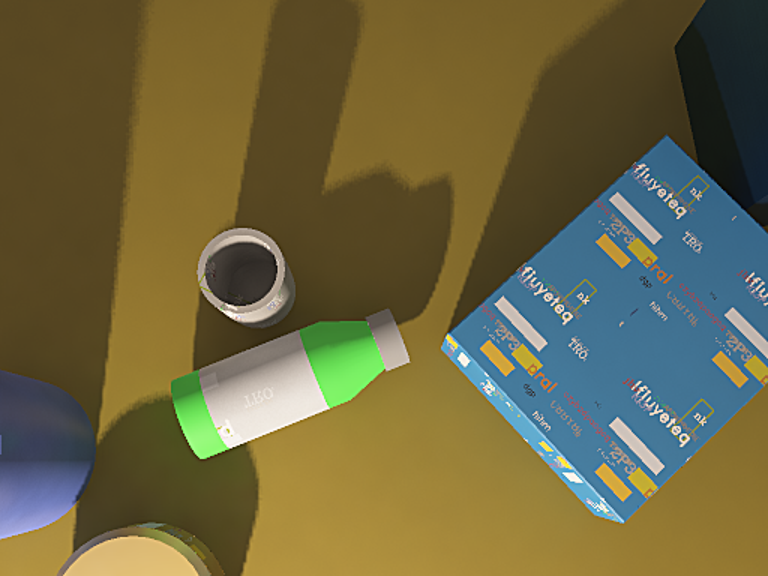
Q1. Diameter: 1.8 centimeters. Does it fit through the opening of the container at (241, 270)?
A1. Yes

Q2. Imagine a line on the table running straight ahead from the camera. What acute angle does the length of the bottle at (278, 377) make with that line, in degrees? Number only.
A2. 72

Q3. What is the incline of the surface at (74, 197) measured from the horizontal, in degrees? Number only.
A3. 0

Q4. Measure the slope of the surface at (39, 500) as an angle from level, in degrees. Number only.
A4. 89

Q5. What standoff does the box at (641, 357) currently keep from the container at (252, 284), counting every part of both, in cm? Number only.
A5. 8.3

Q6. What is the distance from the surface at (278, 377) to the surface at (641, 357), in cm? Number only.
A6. 17.4

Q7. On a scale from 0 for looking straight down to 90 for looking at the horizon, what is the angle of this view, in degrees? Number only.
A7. 11

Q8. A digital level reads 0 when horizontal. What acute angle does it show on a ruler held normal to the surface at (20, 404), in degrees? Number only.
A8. 0

